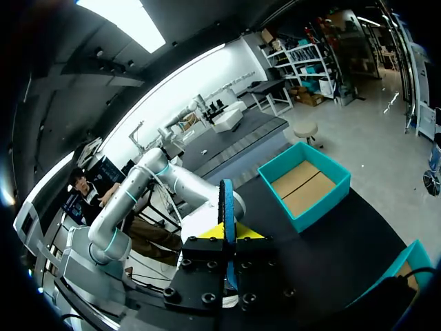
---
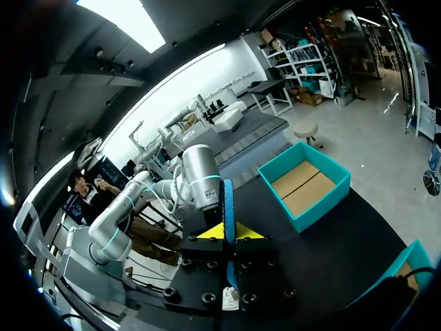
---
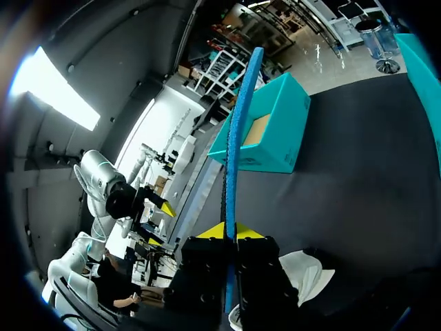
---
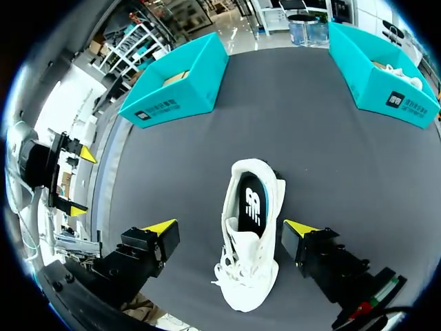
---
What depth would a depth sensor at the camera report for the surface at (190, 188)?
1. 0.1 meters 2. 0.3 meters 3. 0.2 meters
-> 2
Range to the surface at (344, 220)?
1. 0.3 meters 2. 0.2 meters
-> 2
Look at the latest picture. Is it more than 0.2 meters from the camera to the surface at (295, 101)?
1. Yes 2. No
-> 1
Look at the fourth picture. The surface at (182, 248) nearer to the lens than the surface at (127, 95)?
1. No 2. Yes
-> 2
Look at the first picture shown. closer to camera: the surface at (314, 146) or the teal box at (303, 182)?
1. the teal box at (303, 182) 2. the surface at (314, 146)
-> 1
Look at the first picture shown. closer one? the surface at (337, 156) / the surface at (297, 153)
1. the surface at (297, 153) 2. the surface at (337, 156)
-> 1
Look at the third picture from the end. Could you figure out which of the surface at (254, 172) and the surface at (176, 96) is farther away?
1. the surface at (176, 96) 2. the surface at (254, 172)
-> 1
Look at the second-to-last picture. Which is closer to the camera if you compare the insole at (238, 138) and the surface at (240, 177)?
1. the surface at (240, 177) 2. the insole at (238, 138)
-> 2
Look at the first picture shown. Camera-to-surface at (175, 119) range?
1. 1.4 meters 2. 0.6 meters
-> 1
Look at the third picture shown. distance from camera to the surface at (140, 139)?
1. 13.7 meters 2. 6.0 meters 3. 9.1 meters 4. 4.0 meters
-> 4
